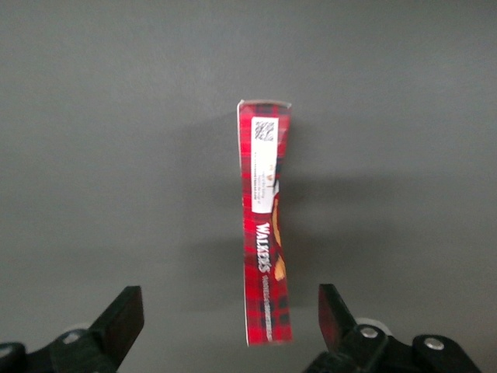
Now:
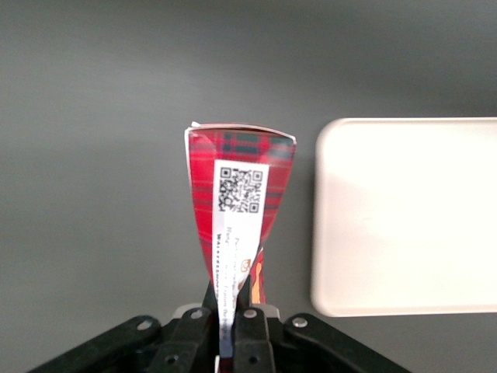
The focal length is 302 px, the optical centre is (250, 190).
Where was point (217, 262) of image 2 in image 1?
moved
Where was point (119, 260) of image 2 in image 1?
[333, 211]
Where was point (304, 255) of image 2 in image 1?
out of view
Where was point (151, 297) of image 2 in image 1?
[368, 249]
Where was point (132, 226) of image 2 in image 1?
[347, 170]
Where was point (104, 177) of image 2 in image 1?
[315, 117]
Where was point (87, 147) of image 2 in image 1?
[295, 84]
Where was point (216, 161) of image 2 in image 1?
moved
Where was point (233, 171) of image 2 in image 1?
moved
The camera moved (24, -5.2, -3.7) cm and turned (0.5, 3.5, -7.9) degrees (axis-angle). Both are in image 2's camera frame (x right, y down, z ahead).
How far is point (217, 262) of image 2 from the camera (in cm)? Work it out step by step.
In image 1: it moved, so can't triangulate
Depth by eye ≈ 11.3 cm
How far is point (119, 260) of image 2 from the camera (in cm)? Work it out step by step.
In image 1: (333, 211)
Lens distortion: small
Without the rotation = (333, 211) rotated by (-0.5, -3.5, 7.9) degrees = (310, 223)
Disparity in x = 310 − 119 = 191 px
Pixels from centre = 310 − 250 = 60 px
Depth = (focal length × move right − pixels from centre × move ahead) / disparity = (302 × 24 − 60 × (-3.7)) / 191 = (7248 − (-222)) / 191 = 7470 / 191 = 39.1 cm
